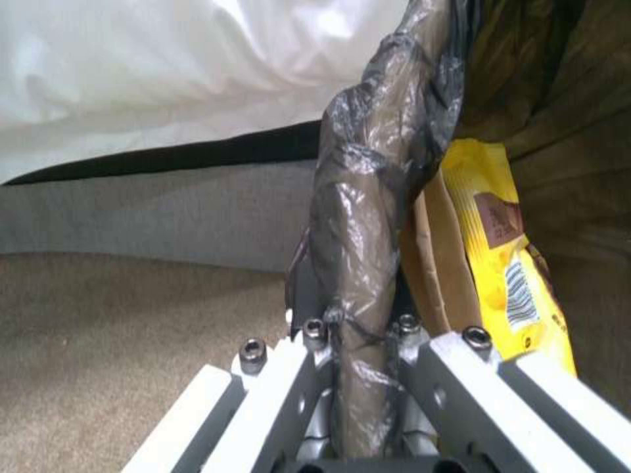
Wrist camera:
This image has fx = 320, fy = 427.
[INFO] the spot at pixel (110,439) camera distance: 386mm
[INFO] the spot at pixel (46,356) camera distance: 411mm
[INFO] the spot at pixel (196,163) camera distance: 394mm
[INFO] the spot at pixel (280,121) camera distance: 347mm
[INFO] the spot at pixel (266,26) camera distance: 253mm
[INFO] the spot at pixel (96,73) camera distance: 243mm
